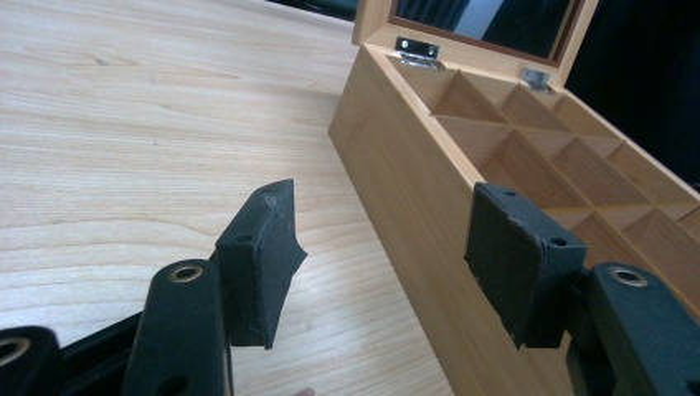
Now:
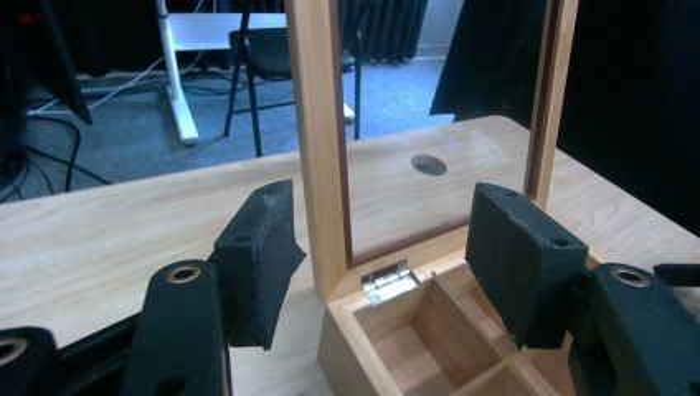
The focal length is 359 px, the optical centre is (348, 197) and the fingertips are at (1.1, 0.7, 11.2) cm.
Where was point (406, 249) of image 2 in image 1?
[441, 38]
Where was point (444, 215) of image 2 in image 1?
[479, 29]
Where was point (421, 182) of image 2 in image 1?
out of view
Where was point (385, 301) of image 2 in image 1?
[413, 66]
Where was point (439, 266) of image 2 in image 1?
[465, 68]
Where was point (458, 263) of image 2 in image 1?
[482, 74]
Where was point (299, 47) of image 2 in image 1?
out of view
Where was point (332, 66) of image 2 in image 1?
out of view
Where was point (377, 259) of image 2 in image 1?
[414, 30]
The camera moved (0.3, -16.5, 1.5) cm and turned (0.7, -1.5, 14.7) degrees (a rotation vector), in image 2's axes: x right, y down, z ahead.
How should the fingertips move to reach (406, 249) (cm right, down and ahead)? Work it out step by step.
Same point in image 1: (441, 38)
Lens distortion: small
Without the rotation = (441, 38) rotated by (-0.7, 1.5, -14.7) degrees = (407, 23)
Parallax in y = 23 - 249 = -226 px
Pixels from centre = 23 - 197 = -174 px
Depth = (focal length · move down - pixels from centre · move ahead) / parallax = (359 · (-16.5) - (-174) · 1.5) / (-226) = (-5923.5 - (-261)) / (-226) = -5662.5 / (-226) = 25.1 cm
Right of the camera = (x - centre x) · depth / focal length = (406 - 348) · 25.1 / 359 = 4.1 cm
Down from the camera = (y - centre y) · depth / focal length = (249 - 197) · 25.1 / 359 = 3.6 cm
From the fingertips = (right, down, depth) - fingertips = (4.1, 3.6, 25.1) - (1.1, 0.7, 11.2) = (3.0, 2.9, 13.9) cm
Would closing now pinch that exact spot? no
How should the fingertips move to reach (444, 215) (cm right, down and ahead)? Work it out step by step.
Same point in image 1: (479, 29)
Lens distortion: small
Without the rotation = (479, 29) rotated by (-0.7, 1.5, -14.7) degrees = (442, 4)
Parallax in y = 4 - 215 = -211 px
Pixels from centre = 4 - 197 = -193 px
Depth = (focal length · move down - pixels from centre · move ahead) / parallax = (359 · (-16.5) - (-193) · 1.5) / (-211) = (-5923.5 - (-289.5)) / (-211) = -5634 / (-211) = 26.7 cm
Right of the camera = (x - centre x) · depth / focal length = (444 - 348) · 26.7 / 359 = 7.1 cm
Down from the camera = (y - centre y) · depth / focal length = (215 - 197) · 26.7 / 359 = 1.3 cm
From the fingertips = (right, down, depth) - fingertips = (7.1, 1.3, 26.7) - (1.1, 0.7, 11.2) = (6.0, 0.6, 15.5) cm
Would closing now pinch that exact spot? no
